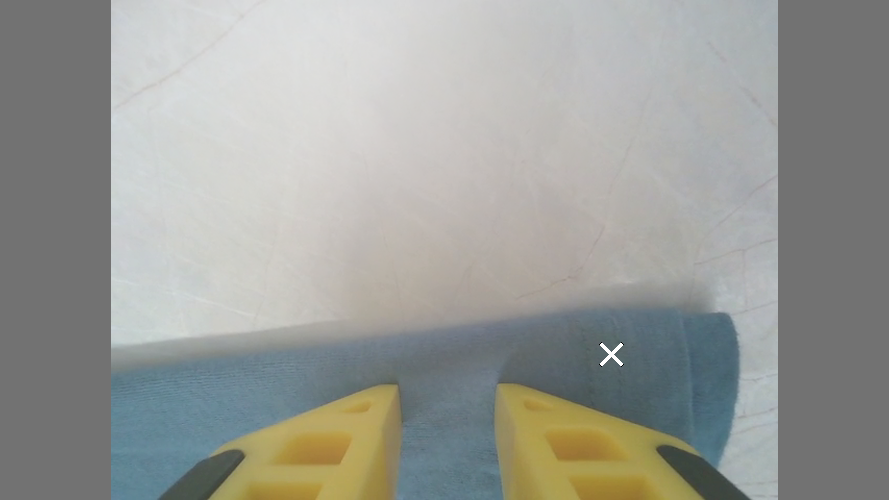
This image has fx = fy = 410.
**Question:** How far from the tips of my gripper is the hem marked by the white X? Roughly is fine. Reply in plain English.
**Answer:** The Euclidean distance from the gripper fingertips to the hem marked by the white X is 38 mm.

